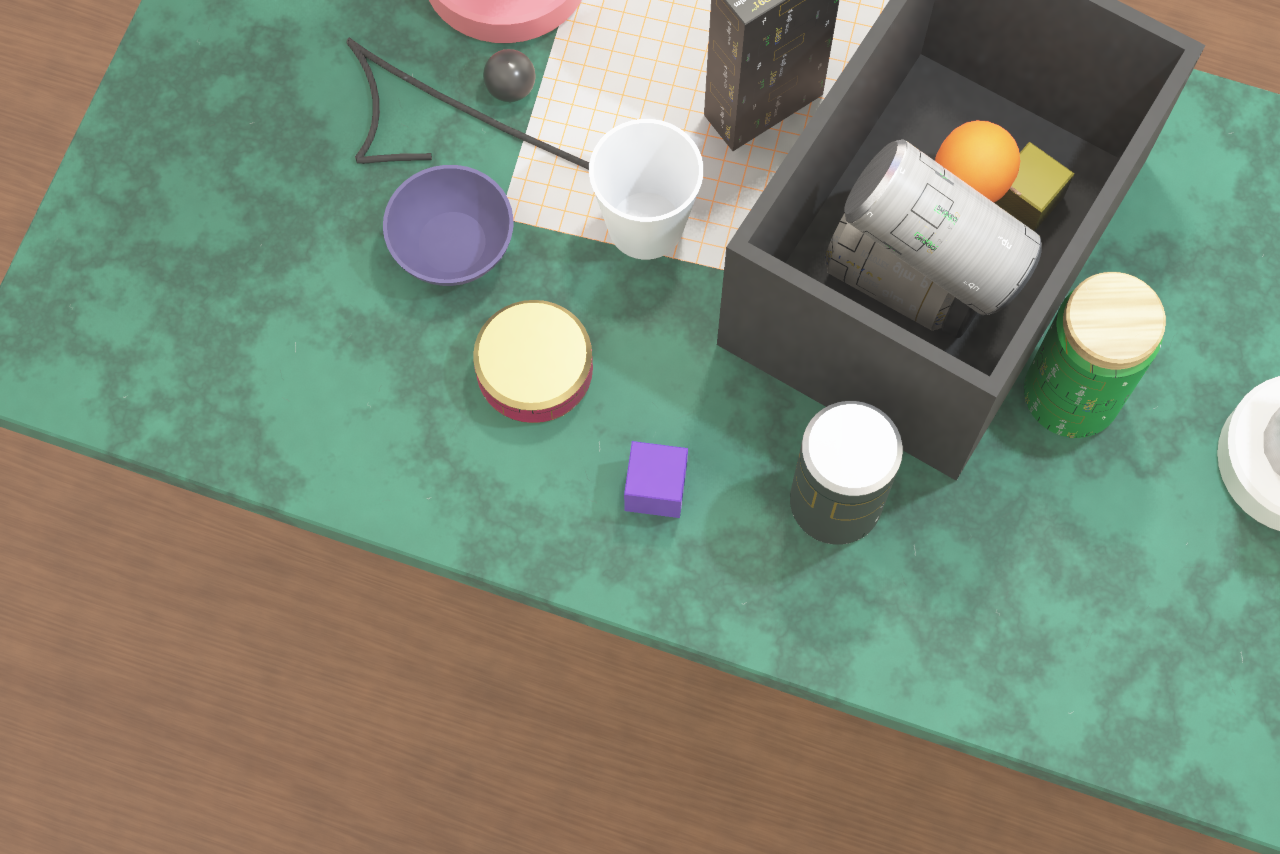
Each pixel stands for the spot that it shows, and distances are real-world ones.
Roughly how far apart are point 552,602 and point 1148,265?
1.674 feet

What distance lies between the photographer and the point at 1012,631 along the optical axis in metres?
1.39

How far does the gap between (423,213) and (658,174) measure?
17.8cm

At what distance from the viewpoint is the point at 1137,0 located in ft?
7.97

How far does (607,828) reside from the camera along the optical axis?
209.2 cm

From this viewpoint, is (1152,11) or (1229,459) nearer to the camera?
(1229,459)

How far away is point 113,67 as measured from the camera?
154.1 centimetres

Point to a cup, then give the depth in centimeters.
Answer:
(646, 185), 149.1 centimeters

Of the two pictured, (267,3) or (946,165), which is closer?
(946,165)

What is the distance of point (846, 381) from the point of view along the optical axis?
4.538 feet

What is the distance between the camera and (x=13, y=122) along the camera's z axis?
2.37 meters

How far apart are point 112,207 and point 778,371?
51.6 centimetres

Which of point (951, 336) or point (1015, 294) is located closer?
point (1015, 294)

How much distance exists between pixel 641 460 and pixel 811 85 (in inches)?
12.91

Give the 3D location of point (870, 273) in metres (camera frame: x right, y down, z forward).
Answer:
(0.163, -0.109, 1.410)

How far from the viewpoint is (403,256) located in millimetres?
1466

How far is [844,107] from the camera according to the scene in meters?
1.36

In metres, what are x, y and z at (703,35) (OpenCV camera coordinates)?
(0.049, -0.304, 1.550)
